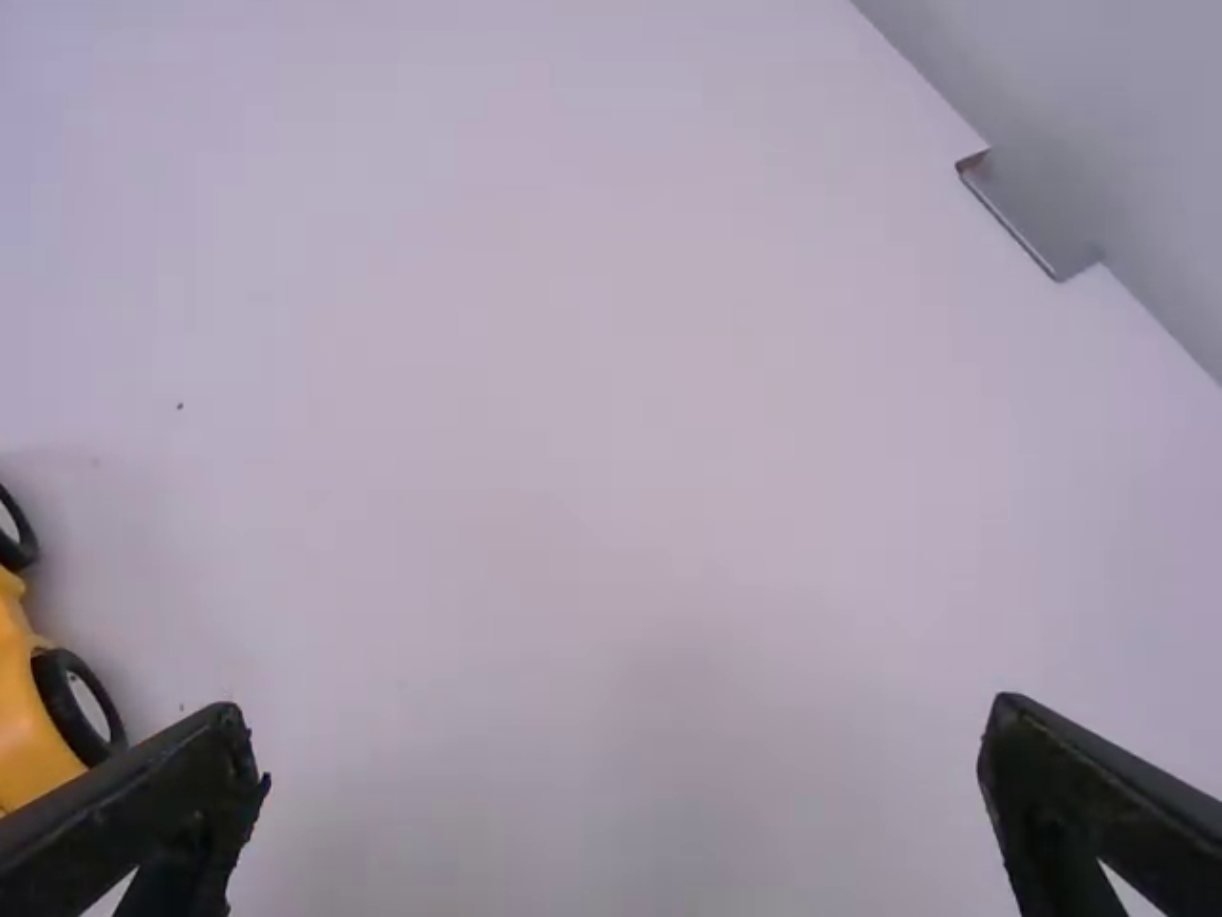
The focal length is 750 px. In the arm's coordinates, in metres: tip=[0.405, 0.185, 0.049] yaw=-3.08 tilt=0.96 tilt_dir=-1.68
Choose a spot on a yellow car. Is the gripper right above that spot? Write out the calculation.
Yellow car: pixel (62, 726)
Going straight down, the gripper lands at: (530, 793)
Error right in the picture: about -0.088 m
Error up in the picture: about 0.007 m
Picture right, in the arm's axes = (cos(yaw), sin(yaw)) = (cos(-3.08), sin(-3.08)) = (-0.998, -0.062)
Picture up, in the arm's axes = (-sin(yaw), cos(yaw)) = (0.062, -0.998)
Move = error right * picture right + error up * picture up = -0.088 * (-0.998, -0.062) + 0.007 * (0.062, -0.998) = (0.088, -0.002) m
New position = tip + move = (0.405, 0.185) + (0.088, -0.002) = (0.493, 0.183) m
Length of the move = sqrt(0.088^2 + (-0.002)^2) = 0.088 m
Lined up (within 0.02 m)? 0.088 >= 0.02, so no
